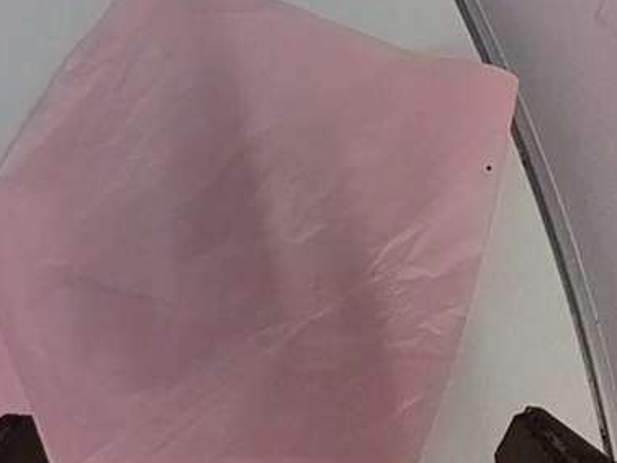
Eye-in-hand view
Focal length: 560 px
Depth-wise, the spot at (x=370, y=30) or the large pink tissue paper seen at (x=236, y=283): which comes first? the large pink tissue paper seen at (x=236, y=283)
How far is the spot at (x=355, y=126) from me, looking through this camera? 33.2 centimeters
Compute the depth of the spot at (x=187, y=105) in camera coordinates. 32.0 centimeters
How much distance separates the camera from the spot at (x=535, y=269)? 32.4 centimeters
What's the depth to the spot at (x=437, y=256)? 31.7 centimeters
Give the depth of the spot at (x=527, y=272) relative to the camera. 32.3 centimeters
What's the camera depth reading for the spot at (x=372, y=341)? 29.9 centimeters
